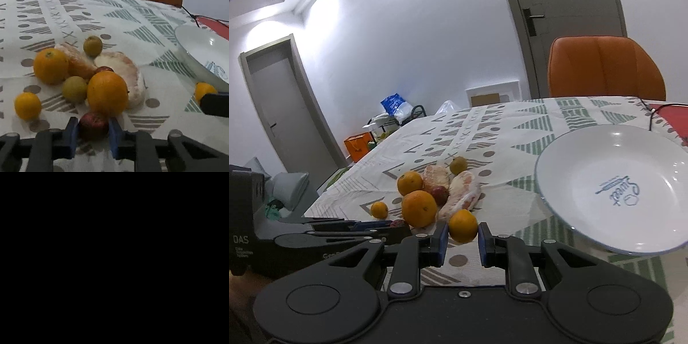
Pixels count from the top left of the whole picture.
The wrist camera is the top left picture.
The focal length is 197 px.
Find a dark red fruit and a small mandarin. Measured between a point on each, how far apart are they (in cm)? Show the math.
Dark red fruit: pixel (93, 124), depth ≈ 15.9 cm
Small mandarin: pixel (27, 102), depth ≈ 16.0 cm
Difference in the image plane ≈ 5.9 cm
Depth difference = 16.0 − 15.9 = 0.1 cm
Straight-line distance = √(difference in the image plane² + depth difference²) = √(5.9² + 0.1²) = 5.9 cm
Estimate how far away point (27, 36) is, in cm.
26.6
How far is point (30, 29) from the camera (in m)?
0.29
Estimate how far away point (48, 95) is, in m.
0.20
